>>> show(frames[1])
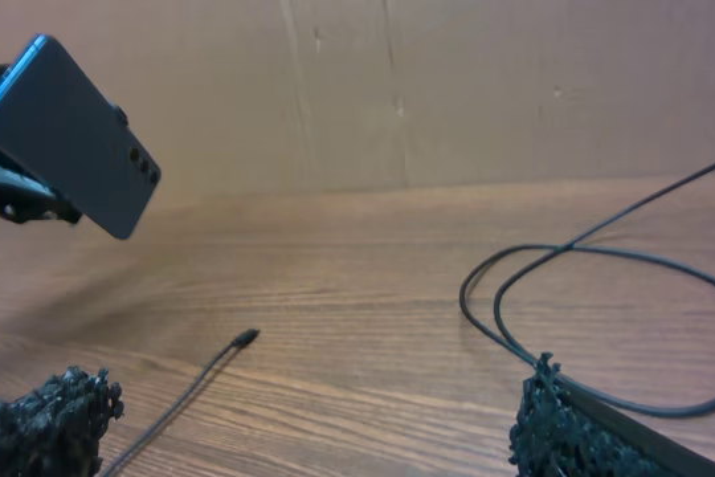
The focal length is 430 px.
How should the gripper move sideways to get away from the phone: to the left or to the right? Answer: Right
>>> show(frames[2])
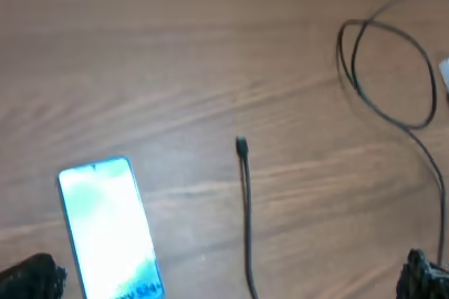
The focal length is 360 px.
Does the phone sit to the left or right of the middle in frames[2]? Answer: Left
